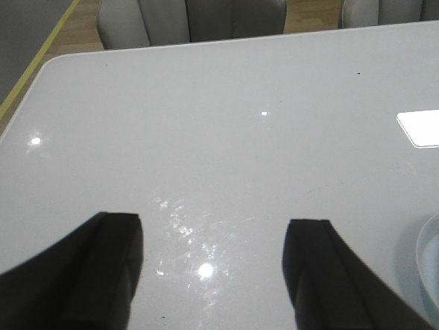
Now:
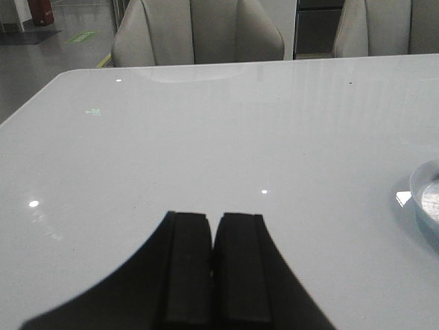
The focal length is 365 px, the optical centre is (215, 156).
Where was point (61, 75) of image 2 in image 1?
[49, 63]
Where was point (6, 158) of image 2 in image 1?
[7, 201]
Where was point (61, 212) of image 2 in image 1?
hidden
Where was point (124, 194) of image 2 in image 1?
hidden
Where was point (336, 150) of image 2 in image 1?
[343, 184]
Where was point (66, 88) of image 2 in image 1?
[55, 86]
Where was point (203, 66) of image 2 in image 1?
[199, 46]
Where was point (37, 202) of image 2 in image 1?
hidden
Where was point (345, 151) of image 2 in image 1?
[352, 185]
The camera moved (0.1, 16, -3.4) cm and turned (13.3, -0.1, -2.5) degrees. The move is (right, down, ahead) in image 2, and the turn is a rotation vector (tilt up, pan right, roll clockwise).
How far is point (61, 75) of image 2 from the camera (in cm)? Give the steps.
Same point in image 1: (49, 63)
Lens distortion: small
Corrected for the turn = (49, 63) rotated by (-13.3, 0.1, 2.5) degrees = (57, 143)
Shift in y = 143 - 75 = 68 px
Pixels from centre = 143 - 156 = -13 px
Depth = (focal length · move down - pixels from centre · move ahead) / shift = (365 · 16 - (-13) · (-3.4)) / 68 = (5840 - 44.2) / 68 = 5795.8 / 68 = 85.2 cm
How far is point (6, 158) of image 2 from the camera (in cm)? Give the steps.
Same point in image 1: (7, 201)
Lens distortion: small
Corrected for the turn = (7, 201) rotated by (-13.3, 0.1, 2.5) degrees = (-7, 281)
Shift in y = 281 - 158 = 123 px
Pixels from centre = 281 - 156 = 125 px
Depth = (focal length · move down - pixels from centre · move ahead) / shift = (365 · 16 - 125 · (-3.4)) / 123 = (5840 - (-425)) / 123 = 6265 / 123 = 50.9 cm
